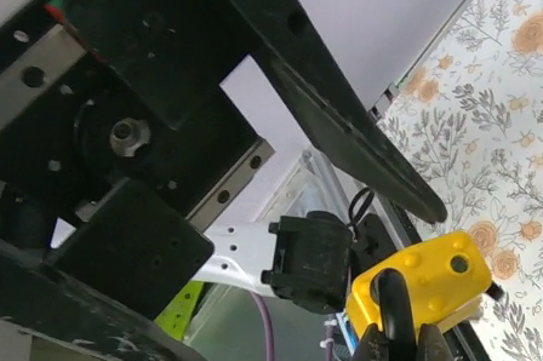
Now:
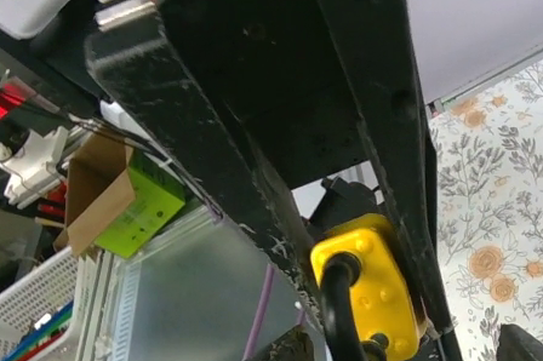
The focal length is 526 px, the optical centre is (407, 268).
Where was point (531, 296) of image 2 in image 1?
[535, 261]
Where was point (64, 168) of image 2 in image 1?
hidden
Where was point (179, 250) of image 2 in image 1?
[215, 323]
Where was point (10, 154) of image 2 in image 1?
hidden
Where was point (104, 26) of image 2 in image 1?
moved
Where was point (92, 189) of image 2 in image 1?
hidden
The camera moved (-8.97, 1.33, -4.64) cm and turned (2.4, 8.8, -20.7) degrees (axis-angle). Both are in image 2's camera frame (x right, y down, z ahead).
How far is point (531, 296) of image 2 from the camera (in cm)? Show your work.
Same point in image 1: (535, 261)
Lens distortion: small
Without the rotation = (535, 261) rotated by (-2.4, -8.8, 20.7) degrees = (444, 313)
Shift in x = 444 - 531 = -87 px
Pixels from centre = 444 - 407 = 37 px
Depth = (focal length × move right - pixels from centre × move ahead) / shift = (526 × (-8.97) - 37 × (-4.64)) / (-87) = (-4718.22 - (-171.68)) / (-87) = -4546.54 / (-87) = 52.3 cm
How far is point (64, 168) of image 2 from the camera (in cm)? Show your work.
Same point in image 1: hidden, so can't triangulate
Estimated depth ≈ 120.4 cm
